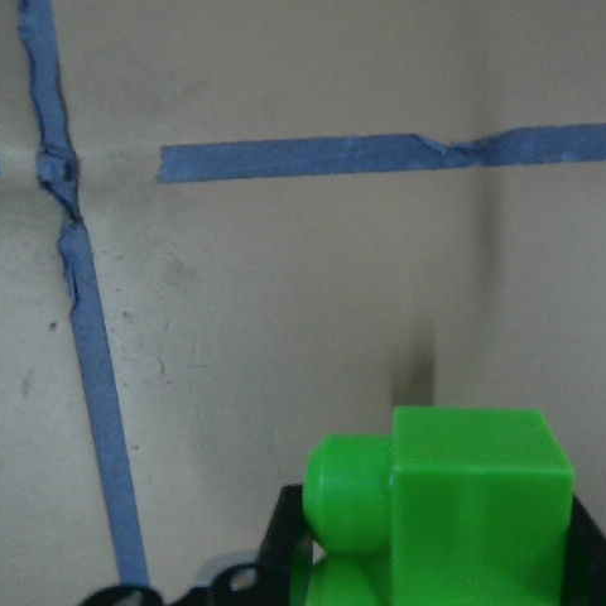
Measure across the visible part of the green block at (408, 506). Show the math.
True size ≈ 5.5 cm
Endpoints: (304, 506), (570, 506)
Size in the image = 570 - 304 = 266 px
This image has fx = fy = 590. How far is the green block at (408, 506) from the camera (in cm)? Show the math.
Depth = focal length · true size / size in the image = 590 · 5.5 / 266 = 12.2 cm
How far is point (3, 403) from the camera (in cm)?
18.7
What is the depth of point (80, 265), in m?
0.175
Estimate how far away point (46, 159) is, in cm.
16.6
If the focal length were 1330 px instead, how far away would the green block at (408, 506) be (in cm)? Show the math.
Depth = focal length · true size / size in the image = 1330 · 5.5 / 266 = 27.5 cm
